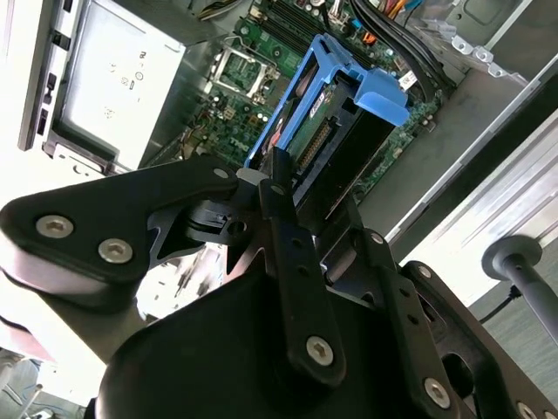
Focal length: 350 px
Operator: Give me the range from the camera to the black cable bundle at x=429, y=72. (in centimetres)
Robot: Somewhere near 32.6 cm.
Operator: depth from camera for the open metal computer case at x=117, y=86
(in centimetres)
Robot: Around 28.7 cm.
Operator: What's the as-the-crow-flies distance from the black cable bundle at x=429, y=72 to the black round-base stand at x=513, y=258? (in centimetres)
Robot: Around 33.0 cm.
